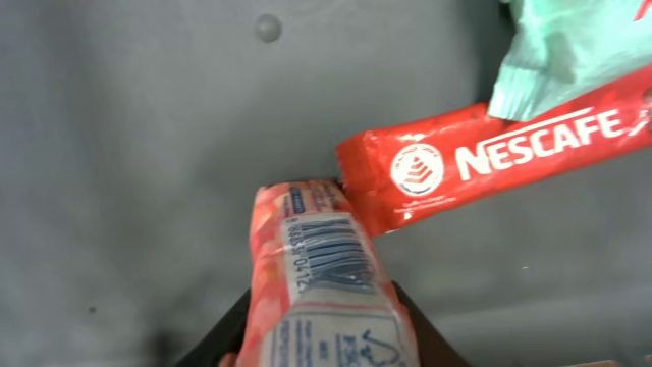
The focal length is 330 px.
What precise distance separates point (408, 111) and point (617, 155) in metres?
0.062

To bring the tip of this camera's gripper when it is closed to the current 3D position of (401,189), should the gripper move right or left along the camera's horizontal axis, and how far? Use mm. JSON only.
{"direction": "right", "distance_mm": 22}

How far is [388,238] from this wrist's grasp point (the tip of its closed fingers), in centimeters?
3.0

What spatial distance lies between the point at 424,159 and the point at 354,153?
2.0 centimetres

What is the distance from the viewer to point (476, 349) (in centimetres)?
12.1

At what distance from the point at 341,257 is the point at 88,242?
0.086m

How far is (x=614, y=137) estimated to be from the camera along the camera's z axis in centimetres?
9.1

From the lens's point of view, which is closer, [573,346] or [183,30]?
[183,30]

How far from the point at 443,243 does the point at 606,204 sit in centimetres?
5.6

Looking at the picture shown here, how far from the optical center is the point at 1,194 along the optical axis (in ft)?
0.318

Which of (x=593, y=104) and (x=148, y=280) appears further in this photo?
(x=148, y=280)

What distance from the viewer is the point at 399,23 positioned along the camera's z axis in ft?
0.291

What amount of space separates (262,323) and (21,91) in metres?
0.091

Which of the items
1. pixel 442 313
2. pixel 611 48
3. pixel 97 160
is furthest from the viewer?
pixel 442 313

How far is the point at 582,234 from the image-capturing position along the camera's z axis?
113mm

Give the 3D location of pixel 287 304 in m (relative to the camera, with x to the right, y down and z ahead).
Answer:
(-0.007, 0.022, 0.062)

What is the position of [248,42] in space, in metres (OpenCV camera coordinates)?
(-0.021, -0.038, 0.088)

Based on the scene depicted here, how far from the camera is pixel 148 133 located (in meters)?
0.094

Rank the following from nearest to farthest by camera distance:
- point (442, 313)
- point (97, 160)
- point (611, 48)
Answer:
point (611, 48) → point (97, 160) → point (442, 313)

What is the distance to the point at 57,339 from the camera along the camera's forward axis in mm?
114

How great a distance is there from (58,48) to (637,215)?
0.603 ft

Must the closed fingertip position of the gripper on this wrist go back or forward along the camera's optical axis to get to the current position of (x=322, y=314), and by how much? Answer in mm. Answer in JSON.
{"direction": "back", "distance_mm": 37}

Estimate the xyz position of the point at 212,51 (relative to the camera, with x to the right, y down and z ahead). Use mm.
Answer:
(-31, -35, 88)

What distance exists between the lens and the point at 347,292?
0.206 ft

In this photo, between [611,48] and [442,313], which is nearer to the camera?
[611,48]

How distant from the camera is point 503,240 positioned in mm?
111

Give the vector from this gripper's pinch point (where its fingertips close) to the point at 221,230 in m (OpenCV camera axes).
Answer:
(-0.033, -0.019, 0.009)
